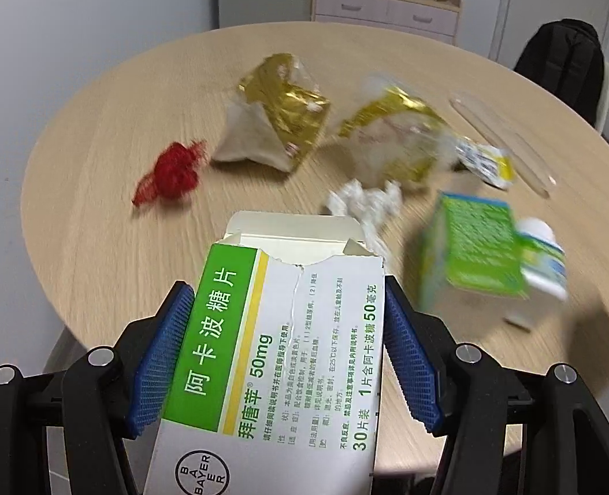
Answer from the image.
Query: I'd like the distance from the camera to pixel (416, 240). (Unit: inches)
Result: About 9.6 in.
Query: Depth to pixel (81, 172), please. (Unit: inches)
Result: About 10.8 in.
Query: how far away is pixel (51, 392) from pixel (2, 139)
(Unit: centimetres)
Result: About 74.8 cm.
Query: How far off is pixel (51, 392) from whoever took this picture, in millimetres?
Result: About 63 mm.
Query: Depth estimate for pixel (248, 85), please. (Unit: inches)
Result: About 9.5 in.
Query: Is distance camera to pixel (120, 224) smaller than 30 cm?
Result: Yes.
